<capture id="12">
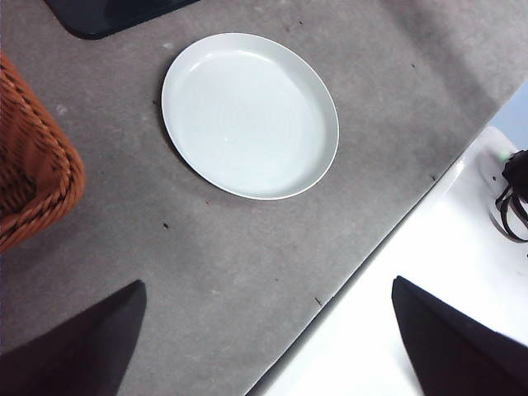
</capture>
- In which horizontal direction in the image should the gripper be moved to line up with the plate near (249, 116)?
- left
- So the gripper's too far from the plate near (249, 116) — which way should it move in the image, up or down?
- up
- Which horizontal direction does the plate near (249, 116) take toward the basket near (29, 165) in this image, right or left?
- left
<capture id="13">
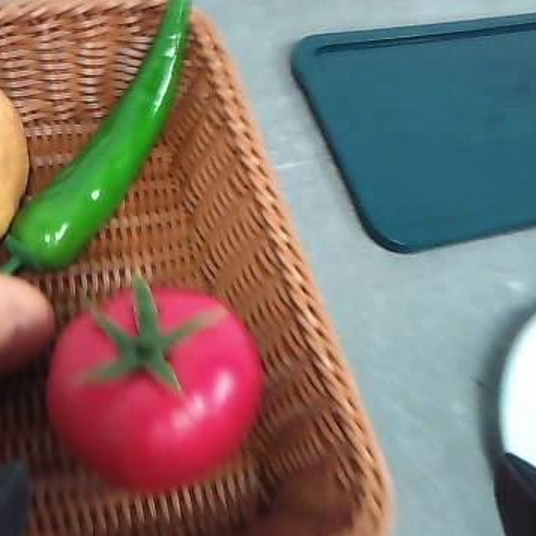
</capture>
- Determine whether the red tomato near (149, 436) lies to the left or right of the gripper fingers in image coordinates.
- left
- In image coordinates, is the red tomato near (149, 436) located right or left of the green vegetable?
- right
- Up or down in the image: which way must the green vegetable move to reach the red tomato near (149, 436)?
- down
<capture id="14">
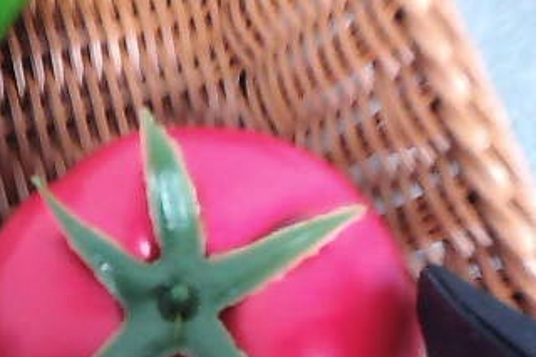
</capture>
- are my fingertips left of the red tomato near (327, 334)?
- yes
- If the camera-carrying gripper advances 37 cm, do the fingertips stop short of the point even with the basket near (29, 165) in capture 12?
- no
